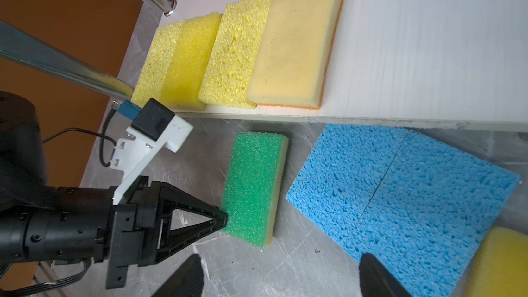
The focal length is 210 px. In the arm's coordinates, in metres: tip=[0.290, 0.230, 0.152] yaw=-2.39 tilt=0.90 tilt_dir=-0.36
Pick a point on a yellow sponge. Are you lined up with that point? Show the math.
Yellow sponge: pixel (525, 288)
Spot straight below the gripper: (343, 239)
Offset right in the picture ≈ 0.113 m
Offset up in the picture ≈ -0.022 m
Picture right, in the arm's axes = (cos(yaw), sin(yaw)) = (cos(-2.39), sin(-2.39)) = (-0.731, -0.683)
Picture up, in the arm's axes = (-sin(yaw), cos(yaw)) = (0.683, -0.731)
Move = offset right × picture right + offset up × picture up = 0.113 × (-0.731, -0.683) + (-0.022) × (0.683, -0.731) = (-0.098, -0.061) m
New position = tip + move = (0.290, 0.230) + (-0.098, -0.061) = (0.192, 0.169) m
Length of the move = √((-0.098)² + (-0.061)²) = 0.115 m
Lined up (within 0.02 m)? 0.115 ≥ 0.02, so no
